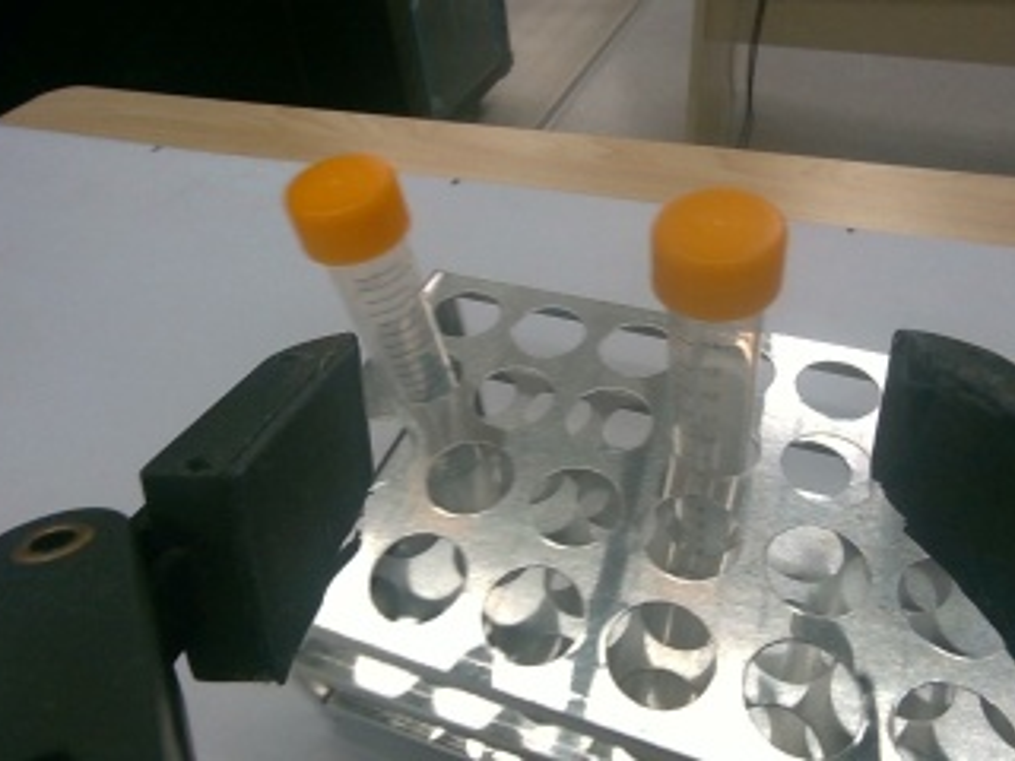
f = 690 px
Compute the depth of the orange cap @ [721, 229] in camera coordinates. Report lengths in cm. 10.5
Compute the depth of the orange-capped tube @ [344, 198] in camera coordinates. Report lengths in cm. 12.2
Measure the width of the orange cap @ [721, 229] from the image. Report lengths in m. 0.019
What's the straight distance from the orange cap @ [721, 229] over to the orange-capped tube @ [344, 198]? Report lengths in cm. 6.6
